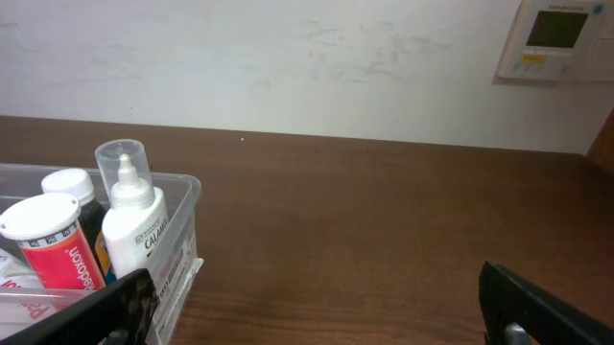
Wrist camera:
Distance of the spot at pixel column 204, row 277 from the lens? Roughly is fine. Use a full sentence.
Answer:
The depth at the spot at pixel column 204, row 277 is 305 millimeters.
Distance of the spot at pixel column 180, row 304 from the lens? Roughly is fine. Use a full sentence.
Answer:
The depth at the spot at pixel column 180, row 304 is 265 millimeters.
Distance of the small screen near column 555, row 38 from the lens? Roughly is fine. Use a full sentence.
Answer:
The depth at the small screen near column 555, row 38 is 524 millimeters.
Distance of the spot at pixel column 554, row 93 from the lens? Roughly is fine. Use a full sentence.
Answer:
The depth at the spot at pixel column 554, row 93 is 593 millimeters.
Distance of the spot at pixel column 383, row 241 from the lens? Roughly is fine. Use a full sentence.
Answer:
The depth at the spot at pixel column 383, row 241 is 367 millimeters.
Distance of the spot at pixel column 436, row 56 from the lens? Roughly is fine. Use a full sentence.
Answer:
The depth at the spot at pixel column 436, row 56 is 566 millimeters.
